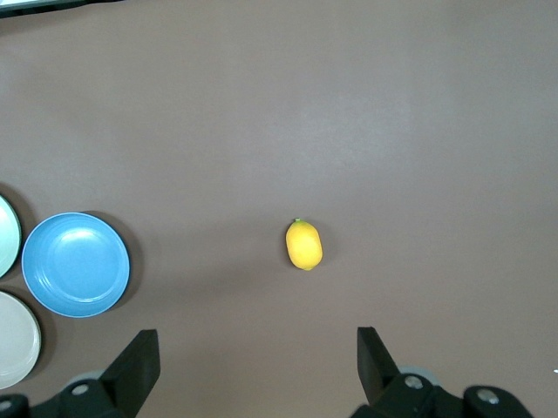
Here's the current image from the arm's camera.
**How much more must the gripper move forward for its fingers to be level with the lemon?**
roughly 0.409 metres

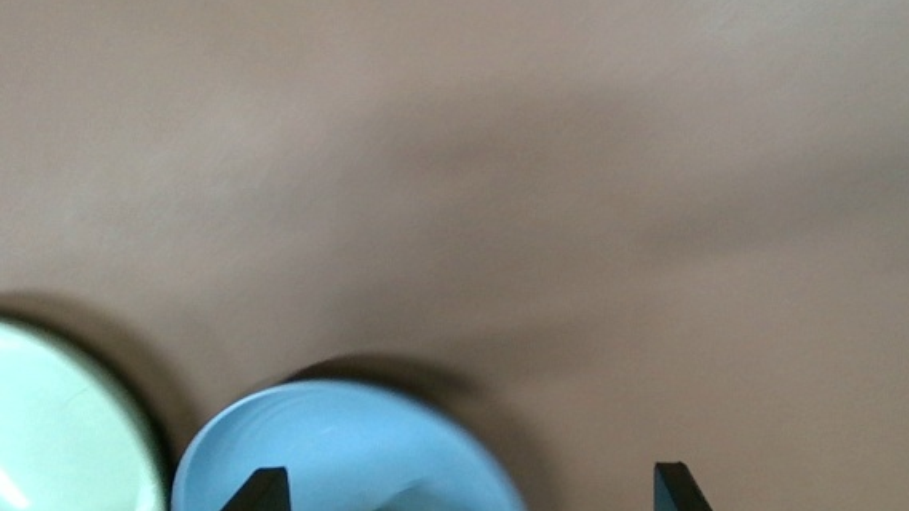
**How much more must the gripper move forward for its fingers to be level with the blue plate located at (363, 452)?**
roughly 0.156 metres

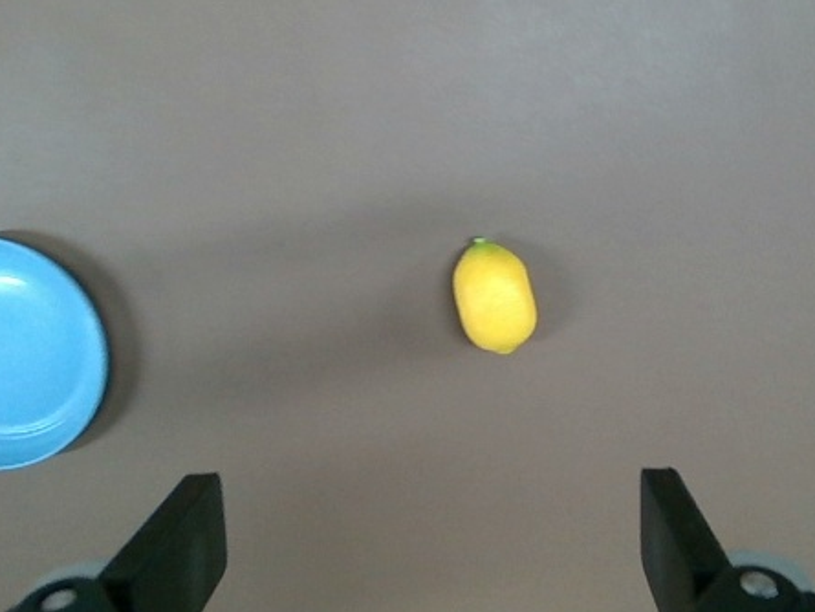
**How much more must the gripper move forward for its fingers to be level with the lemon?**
roughly 0.370 metres

